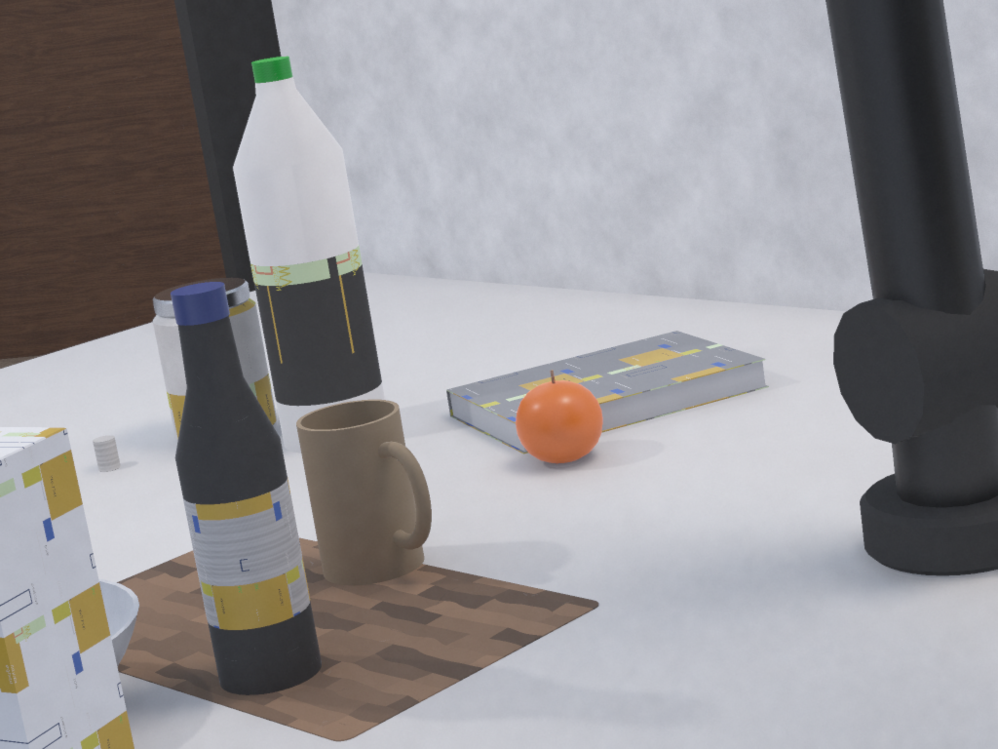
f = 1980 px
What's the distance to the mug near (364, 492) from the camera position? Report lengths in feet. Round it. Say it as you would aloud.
four feet
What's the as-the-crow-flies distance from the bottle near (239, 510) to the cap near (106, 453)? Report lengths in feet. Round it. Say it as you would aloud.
two feet
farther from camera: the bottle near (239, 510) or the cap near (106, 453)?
the cap
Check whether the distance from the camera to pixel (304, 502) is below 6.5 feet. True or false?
true
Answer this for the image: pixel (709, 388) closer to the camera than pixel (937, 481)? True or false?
false
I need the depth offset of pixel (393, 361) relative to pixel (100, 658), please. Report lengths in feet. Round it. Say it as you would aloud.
three feet
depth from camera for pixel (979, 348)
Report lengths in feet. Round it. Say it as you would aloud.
four feet
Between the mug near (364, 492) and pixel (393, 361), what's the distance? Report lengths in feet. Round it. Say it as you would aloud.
two feet
